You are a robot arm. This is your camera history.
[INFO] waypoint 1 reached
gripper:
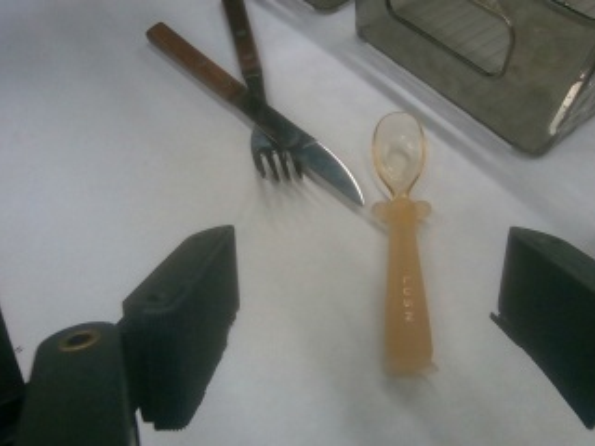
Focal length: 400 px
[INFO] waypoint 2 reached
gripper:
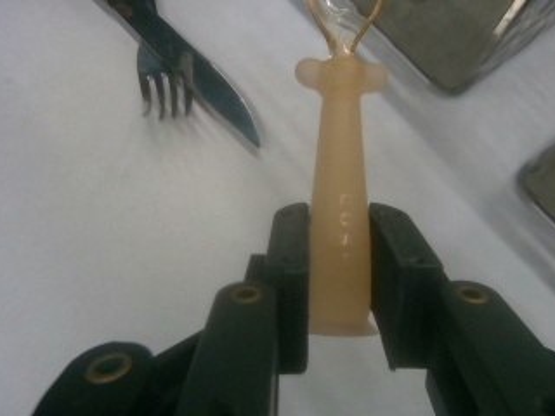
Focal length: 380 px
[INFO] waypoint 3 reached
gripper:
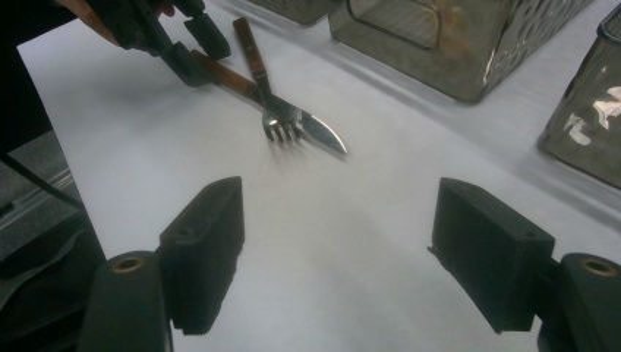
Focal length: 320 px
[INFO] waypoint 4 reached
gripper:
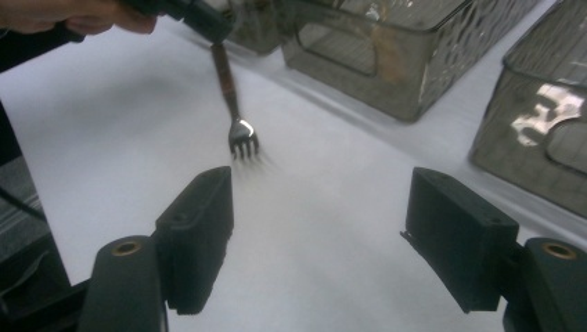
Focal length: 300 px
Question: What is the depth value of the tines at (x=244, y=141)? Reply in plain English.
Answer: 9.6 inches.

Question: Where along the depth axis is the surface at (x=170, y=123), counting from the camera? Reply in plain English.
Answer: Somewhere near 11.1 inches.

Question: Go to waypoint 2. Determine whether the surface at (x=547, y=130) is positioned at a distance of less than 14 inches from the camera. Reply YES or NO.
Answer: YES

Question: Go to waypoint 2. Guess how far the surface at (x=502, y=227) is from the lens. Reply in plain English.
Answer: It's about 6.1 inches away.

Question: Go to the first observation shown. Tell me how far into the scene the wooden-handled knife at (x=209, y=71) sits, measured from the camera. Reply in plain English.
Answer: Approximately 10.0 inches.

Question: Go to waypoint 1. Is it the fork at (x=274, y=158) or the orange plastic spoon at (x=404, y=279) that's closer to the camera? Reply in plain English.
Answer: The orange plastic spoon is nearer the lens.

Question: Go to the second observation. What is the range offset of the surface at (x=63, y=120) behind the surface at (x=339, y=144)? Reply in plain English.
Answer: My estimate is 3.6 inches.

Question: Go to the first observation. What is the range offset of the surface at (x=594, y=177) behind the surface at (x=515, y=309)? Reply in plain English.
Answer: By about 4.0 inches.

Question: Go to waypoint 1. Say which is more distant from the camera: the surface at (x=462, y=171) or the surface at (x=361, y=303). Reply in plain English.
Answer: The surface at (x=462, y=171), it's more distant.

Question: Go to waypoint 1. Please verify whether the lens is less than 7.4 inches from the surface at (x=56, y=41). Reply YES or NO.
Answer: NO

